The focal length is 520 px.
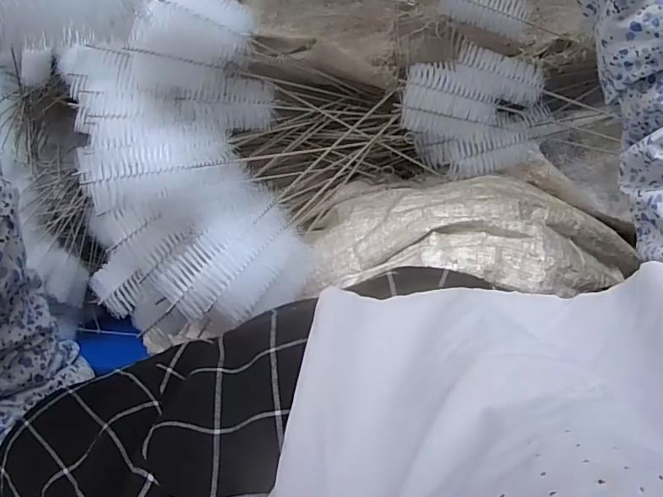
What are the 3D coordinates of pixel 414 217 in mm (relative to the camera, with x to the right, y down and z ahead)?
(61, -22, 373)

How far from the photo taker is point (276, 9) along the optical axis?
0.40 meters

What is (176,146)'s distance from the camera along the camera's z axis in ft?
1.18

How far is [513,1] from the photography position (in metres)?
0.37

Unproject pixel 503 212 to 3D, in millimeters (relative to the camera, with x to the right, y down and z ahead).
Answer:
(124, -25, 360)

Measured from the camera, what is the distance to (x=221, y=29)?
31.3 cm

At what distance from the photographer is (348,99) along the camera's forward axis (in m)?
0.44

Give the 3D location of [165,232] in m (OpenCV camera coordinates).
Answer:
(-0.123, -0.008, 0.370)

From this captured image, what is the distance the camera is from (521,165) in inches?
15.66

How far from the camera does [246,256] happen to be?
352mm

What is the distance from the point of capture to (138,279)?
0.38 metres

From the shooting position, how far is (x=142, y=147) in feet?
1.18
